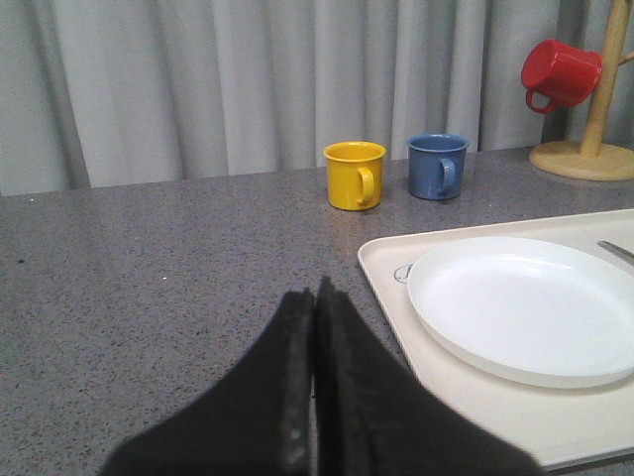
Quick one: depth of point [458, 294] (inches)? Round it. The z-distance from the camera to point [458, 294] is 16 in.
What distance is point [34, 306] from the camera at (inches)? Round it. The depth of point [34, 306] is 17 in.
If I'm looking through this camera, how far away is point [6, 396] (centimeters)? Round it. Point [6, 396] lies at roughly 33 cm from the camera.
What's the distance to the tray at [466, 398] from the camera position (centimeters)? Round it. The tray at [466, 398] appears at a camera distance of 31 cm.
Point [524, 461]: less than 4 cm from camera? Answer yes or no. no
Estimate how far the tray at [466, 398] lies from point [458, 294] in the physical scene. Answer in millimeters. The distance of point [458, 294] from the tray at [466, 398] is about 117 mm.
